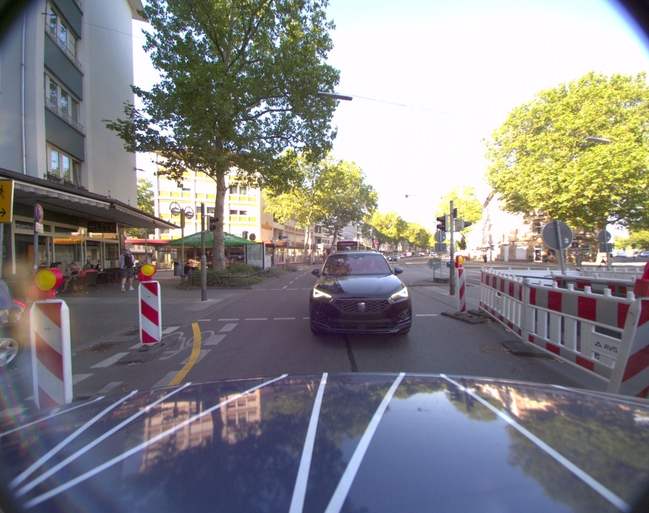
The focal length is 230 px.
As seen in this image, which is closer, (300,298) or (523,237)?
(300,298)

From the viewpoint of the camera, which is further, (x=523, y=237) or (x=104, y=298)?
(x=523, y=237)

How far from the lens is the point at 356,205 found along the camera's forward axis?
38.9m

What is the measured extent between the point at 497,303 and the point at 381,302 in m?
2.81

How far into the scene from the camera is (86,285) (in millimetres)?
9281

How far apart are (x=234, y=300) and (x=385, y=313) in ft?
21.9

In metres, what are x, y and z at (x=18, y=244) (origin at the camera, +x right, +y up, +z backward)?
(-11.90, 0.58, -8.83)

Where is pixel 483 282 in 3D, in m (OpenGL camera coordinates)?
(3.65, -0.55, -5.27)

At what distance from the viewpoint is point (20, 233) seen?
28.0ft

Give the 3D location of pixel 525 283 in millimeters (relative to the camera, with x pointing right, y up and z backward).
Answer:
(4695, -585, -5351)

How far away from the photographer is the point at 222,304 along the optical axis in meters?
7.86

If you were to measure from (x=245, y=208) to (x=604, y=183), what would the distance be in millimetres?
39667

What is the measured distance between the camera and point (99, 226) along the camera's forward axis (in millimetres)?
11960

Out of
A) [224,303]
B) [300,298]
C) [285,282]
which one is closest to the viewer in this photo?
[224,303]

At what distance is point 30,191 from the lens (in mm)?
6356

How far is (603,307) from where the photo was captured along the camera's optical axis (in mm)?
3372

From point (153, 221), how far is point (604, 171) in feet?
121

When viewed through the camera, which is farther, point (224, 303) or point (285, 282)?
point (285, 282)

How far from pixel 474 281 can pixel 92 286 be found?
45.1 feet

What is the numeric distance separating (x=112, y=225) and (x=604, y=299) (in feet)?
59.1

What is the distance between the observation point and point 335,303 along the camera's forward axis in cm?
372

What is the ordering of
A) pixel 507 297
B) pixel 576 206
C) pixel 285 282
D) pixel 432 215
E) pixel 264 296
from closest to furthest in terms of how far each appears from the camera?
pixel 507 297
pixel 264 296
pixel 285 282
pixel 576 206
pixel 432 215

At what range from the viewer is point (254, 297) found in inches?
362
